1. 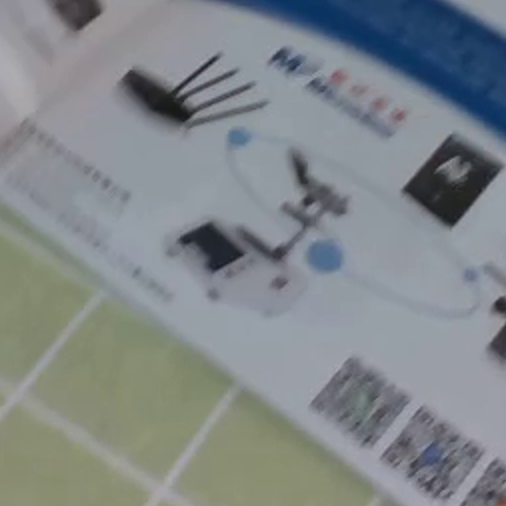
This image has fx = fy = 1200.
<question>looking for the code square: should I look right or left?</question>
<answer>right</answer>
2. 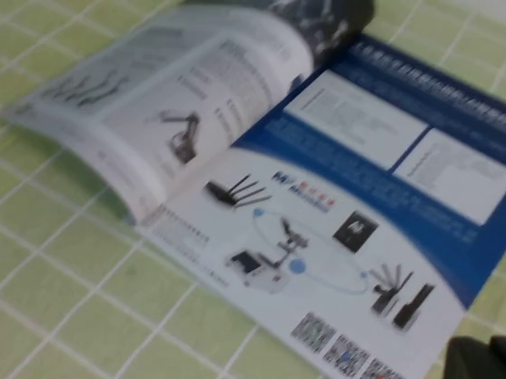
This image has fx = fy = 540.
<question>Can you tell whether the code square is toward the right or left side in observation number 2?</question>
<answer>right</answer>
